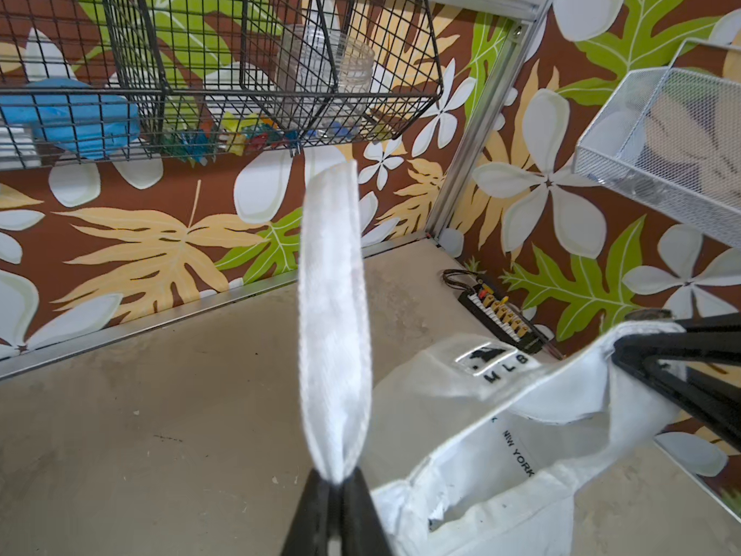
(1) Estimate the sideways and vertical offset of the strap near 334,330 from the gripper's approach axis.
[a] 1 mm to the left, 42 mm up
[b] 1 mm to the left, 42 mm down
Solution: a
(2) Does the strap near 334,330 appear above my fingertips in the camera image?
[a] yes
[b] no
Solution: a
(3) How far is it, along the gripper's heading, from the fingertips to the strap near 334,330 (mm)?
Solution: 7 mm
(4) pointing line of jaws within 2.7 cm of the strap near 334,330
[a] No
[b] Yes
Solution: a
